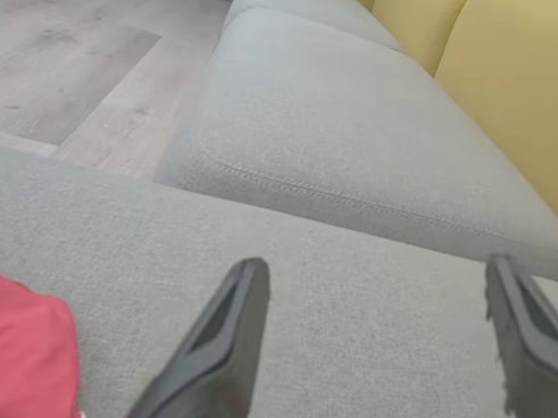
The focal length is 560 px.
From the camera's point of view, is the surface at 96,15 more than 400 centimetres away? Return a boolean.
False
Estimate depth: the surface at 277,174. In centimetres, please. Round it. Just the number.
63
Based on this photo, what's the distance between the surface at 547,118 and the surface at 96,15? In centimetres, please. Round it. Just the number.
193
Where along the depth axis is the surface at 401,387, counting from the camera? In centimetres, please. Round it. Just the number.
30
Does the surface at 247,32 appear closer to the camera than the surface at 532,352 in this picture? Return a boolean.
False
